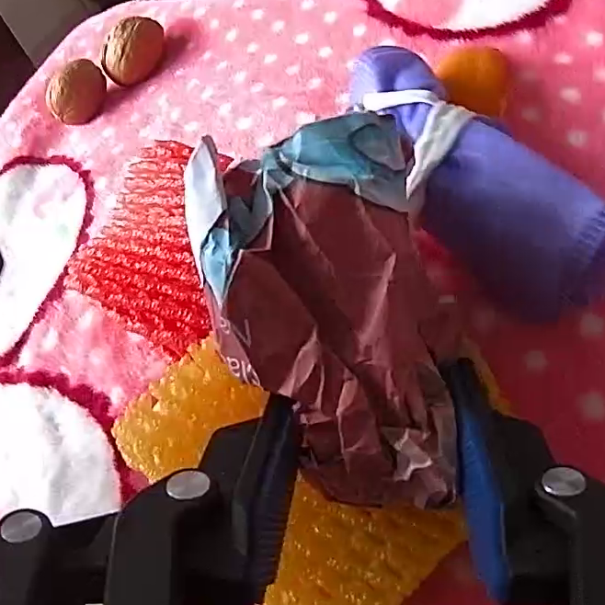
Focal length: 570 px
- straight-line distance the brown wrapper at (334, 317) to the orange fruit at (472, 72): 115 millimetres.
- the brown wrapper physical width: 35 millimetres.
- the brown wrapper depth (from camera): 99 millimetres.
